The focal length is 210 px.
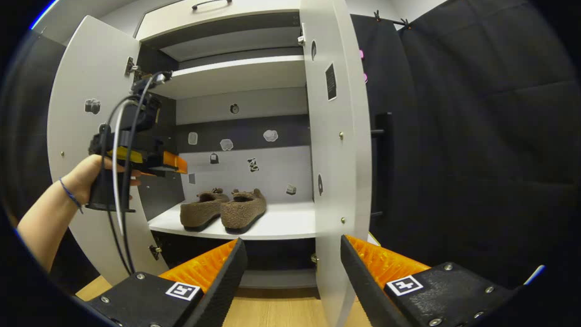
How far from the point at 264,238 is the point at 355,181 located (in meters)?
0.362

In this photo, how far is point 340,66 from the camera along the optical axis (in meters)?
0.163

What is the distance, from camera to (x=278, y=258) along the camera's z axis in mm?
585

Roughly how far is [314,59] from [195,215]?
47.9 cm

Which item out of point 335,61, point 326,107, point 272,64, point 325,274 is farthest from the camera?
point 272,64

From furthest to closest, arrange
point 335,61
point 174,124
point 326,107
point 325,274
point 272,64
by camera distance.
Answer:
point 174,124
point 272,64
point 325,274
point 326,107
point 335,61

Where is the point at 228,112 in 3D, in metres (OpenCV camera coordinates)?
(-0.231, -0.211, 0.689)

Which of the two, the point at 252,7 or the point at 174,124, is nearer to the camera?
the point at 252,7

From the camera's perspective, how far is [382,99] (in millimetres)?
733

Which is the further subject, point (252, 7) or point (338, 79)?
point (252, 7)

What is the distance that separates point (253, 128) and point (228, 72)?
10.72 inches

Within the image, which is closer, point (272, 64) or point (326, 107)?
point (326, 107)

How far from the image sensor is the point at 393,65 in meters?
0.716

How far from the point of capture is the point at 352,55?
14.4 centimetres

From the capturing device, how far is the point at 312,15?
23.4cm

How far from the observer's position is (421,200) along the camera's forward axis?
78.6 centimetres

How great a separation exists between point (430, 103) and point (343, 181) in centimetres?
85.9

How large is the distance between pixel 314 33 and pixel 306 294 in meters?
0.748

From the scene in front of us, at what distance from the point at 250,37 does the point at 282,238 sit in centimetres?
68.5

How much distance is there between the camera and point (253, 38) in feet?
1.758

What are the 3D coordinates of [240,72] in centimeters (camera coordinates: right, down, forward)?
(-13.7, -27.7, 47.6)

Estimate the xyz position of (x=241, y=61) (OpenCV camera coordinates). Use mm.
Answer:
(-121, -286, 425)

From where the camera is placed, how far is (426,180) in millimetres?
775
